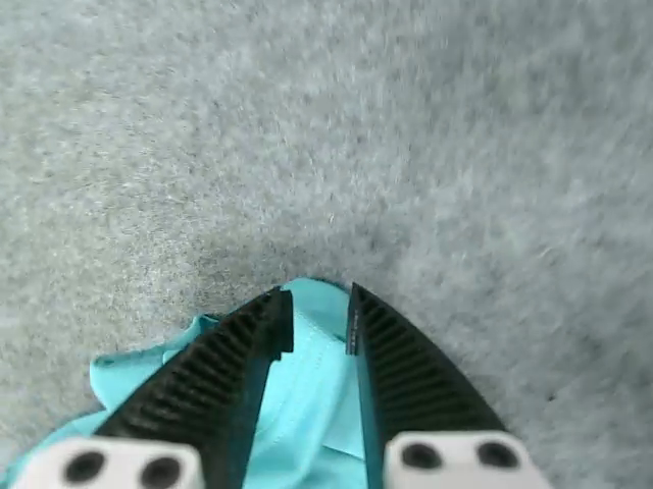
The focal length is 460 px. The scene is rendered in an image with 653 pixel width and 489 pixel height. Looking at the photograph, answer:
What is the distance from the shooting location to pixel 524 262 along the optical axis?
0.597 feet

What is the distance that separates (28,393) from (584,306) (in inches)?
10.87

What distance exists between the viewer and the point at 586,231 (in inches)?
6.86

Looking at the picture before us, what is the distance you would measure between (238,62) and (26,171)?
0.114 m

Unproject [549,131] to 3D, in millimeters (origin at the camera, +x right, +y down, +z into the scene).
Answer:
(81, -38, 166)

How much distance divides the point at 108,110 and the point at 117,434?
6.09 inches

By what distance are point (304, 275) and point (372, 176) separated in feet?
0.170

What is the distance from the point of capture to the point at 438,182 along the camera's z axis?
0.179 metres

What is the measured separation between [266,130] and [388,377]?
119mm

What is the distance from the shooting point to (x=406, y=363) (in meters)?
0.102

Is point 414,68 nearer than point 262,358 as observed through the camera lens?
No

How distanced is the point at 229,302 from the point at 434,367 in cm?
12.9

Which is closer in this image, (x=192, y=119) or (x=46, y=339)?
(x=192, y=119)

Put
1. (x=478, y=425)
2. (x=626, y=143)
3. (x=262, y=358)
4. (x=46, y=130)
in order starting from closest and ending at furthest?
(x=478, y=425) < (x=262, y=358) < (x=626, y=143) < (x=46, y=130)

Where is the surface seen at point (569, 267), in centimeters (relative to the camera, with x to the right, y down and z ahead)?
(9.6, 1.1, 17.9)

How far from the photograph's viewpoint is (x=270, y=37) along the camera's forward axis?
0.174 metres

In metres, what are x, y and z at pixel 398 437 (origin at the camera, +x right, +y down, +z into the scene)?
(0.013, 0.035, 0.081)

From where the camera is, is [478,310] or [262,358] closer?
[262,358]

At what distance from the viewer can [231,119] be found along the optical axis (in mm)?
187

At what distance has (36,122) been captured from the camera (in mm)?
205

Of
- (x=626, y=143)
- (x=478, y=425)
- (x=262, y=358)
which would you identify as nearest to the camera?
(x=478, y=425)

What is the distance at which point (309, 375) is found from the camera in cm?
18.4

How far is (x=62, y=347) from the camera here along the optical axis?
0.237m
